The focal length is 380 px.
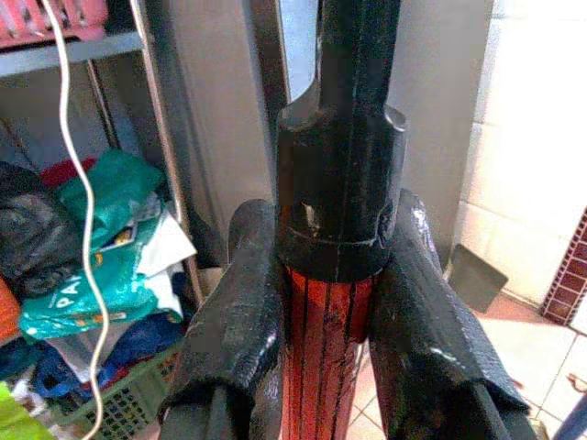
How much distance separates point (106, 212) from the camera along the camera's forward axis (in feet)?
2.168

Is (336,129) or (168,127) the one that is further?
(168,127)

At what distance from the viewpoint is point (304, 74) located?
1.538 ft

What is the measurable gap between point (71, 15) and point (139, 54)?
9.9 cm

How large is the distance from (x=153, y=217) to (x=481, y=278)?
35.77 inches

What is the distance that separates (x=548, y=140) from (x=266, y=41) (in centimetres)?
75.4

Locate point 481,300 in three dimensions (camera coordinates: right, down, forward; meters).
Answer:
(0.520, 0.234, 1.065)

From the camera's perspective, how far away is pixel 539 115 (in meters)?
0.865

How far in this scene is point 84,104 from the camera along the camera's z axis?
0.834 m

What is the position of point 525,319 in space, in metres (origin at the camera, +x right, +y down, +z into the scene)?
(0.622, 0.279, 1.024)

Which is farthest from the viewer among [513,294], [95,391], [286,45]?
[513,294]

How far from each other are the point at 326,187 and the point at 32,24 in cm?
53.5

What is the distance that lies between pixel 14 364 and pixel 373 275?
0.766 m

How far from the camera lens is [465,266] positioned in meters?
1.112

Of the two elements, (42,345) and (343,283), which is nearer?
(343,283)

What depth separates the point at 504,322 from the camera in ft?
3.347

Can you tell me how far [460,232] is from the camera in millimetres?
1128

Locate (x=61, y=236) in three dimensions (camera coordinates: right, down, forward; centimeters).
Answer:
(-37.2, 2.9, 58.1)

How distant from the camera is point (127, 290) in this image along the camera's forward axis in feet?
1.907

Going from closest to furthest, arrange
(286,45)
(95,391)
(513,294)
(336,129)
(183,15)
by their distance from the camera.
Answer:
(336,129) → (286,45) → (183,15) → (95,391) → (513,294)

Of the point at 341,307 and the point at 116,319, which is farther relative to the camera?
the point at 116,319

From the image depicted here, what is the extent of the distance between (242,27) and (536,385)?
98.1 cm

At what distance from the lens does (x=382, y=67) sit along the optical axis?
5.7 centimetres
